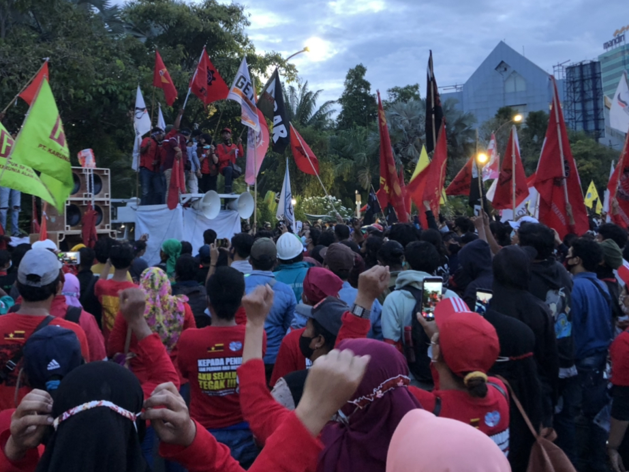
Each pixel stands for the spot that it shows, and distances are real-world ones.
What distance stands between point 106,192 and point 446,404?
44.2 feet

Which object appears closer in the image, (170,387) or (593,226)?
(170,387)

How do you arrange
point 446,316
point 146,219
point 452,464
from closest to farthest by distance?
1. point 452,464
2. point 446,316
3. point 146,219

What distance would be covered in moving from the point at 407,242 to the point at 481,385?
136 inches

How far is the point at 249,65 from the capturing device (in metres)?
28.7

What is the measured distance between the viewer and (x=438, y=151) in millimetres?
10697

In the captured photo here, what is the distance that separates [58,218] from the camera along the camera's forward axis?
1366cm

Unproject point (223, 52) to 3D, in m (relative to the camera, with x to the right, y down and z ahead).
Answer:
(-3.87, -7.76, 28.38)

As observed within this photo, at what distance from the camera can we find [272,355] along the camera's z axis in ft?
15.6

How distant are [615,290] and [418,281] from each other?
7.05ft

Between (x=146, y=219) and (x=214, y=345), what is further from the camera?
(x=146, y=219)

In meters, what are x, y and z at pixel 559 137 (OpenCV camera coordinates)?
(3.18, -1.28, 8.84)

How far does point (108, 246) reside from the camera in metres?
5.74

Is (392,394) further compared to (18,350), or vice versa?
(18,350)

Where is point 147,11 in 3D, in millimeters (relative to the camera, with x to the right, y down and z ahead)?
(-7106, -9525, 28365)

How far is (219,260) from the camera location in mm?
7392

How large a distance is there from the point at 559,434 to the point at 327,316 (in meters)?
2.38

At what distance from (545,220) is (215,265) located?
450 cm

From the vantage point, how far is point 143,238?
34.7ft

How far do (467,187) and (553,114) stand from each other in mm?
3616

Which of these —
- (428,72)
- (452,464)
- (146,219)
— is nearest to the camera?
(452,464)

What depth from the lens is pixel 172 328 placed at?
14.7ft

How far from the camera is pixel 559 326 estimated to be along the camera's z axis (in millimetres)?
4675
